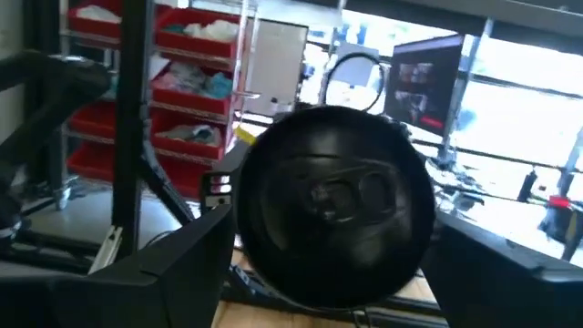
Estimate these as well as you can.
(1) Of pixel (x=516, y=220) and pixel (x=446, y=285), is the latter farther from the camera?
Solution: No
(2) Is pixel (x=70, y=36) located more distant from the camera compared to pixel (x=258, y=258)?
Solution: Yes
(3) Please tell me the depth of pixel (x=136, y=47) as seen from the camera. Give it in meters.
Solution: Approx. 0.43 metres
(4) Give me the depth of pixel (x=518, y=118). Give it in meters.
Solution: Approx. 3.42 metres
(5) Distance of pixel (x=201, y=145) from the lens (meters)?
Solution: Approx. 2.22 metres
